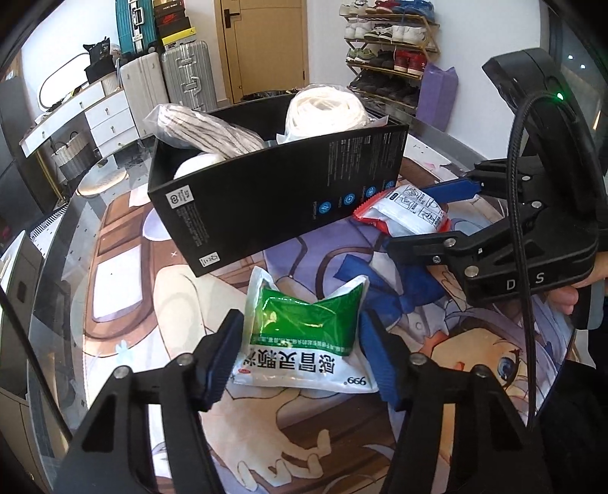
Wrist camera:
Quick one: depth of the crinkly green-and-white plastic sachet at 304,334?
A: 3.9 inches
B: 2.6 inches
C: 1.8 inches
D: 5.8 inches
A
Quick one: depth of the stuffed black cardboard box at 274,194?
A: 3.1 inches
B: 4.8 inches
B
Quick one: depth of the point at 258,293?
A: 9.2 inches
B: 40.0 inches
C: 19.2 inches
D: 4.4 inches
D
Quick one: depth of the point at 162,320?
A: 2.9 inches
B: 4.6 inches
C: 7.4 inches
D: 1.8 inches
B
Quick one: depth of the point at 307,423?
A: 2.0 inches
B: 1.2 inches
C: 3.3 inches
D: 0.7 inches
C
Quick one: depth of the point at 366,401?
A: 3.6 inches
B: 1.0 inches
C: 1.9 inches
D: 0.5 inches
A
